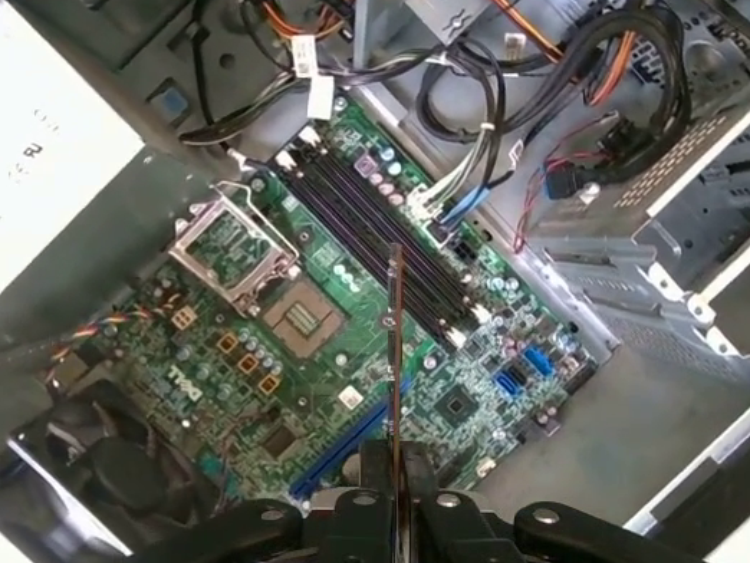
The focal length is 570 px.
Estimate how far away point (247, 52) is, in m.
0.358
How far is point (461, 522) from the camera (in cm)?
10.8
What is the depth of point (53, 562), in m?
0.219
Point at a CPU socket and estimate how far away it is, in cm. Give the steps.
Position in the image: (303, 318)
Opposite edges: (281, 341), (325, 297)
Apparent size = √((325 − 281)² + (341 − 297)²) = 62 px
Real size ≈ 3.9 cm
Depth = focal length × real size / apparent size = 570 × 3.9 / 62 = 35.9 cm
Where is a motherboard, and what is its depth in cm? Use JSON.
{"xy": [326, 408], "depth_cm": 36.7}
